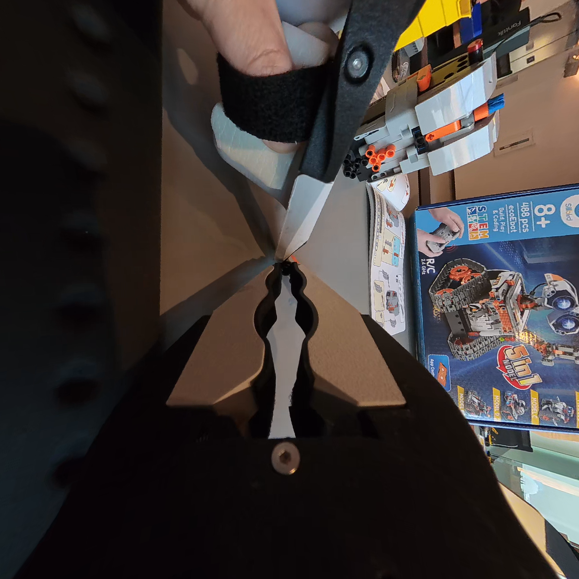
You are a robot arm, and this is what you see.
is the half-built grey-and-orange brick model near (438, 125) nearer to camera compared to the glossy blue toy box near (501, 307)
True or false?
True
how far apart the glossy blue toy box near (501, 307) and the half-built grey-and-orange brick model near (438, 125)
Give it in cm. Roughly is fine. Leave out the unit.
28
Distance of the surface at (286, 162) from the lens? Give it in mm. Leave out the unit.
106
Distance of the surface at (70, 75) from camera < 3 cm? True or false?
False
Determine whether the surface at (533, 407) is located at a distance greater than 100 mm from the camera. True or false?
True
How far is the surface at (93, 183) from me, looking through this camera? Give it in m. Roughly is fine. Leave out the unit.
0.07
